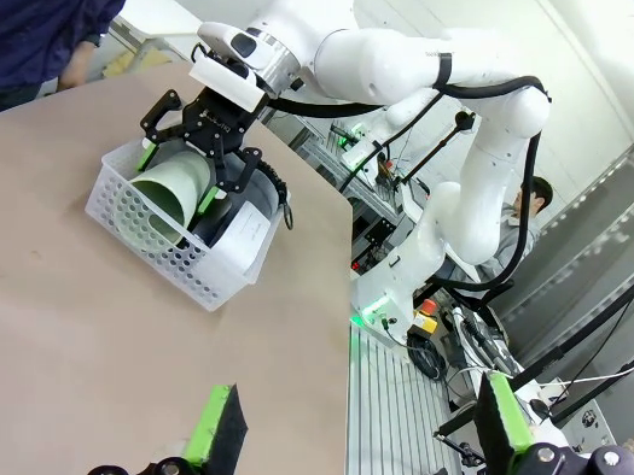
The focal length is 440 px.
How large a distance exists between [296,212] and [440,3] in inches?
106.70

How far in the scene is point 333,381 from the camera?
0.569 metres

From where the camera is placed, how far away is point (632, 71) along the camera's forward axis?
2.523m

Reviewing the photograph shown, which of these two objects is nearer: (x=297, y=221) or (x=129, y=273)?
(x=129, y=273)

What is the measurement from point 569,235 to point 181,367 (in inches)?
163.97

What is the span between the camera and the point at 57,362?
1.018ft

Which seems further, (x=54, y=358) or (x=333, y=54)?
(x=333, y=54)

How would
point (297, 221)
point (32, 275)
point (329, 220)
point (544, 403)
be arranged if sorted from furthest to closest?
point (544, 403)
point (329, 220)
point (297, 221)
point (32, 275)

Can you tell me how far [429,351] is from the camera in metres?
1.144

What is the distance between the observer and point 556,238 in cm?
379.5

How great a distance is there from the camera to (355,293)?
1090mm

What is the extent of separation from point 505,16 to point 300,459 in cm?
335.2

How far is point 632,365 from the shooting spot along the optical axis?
46.84 inches

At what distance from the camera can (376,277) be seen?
1069mm

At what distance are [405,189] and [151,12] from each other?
175.7 cm

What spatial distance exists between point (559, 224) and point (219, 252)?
419.2 cm

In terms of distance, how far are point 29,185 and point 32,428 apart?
0.896 feet

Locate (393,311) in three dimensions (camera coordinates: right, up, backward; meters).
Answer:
(0.188, -0.183, -1.059)

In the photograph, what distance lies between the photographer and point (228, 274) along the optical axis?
465 millimetres

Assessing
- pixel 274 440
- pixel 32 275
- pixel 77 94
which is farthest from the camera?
pixel 77 94

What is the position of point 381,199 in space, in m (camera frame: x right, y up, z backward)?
(0.301, 0.180, -2.044)

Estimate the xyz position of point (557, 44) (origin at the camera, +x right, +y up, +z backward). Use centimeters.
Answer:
(186.8, 154.3, -284.5)

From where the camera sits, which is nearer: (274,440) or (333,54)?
(274,440)
